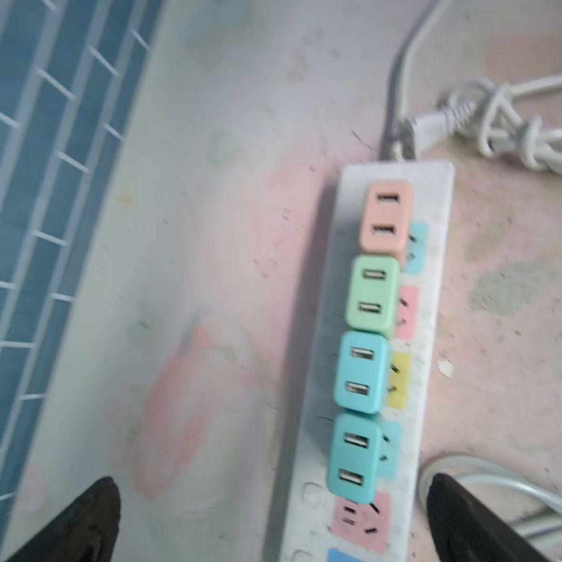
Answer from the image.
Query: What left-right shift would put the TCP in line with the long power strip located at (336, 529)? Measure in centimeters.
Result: Right by 4.3 centimeters.
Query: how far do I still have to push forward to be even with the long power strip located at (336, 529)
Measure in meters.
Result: Approximately 0.059 meters.
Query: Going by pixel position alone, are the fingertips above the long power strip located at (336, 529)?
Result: Yes.
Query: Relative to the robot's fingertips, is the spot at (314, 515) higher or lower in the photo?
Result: Lower.
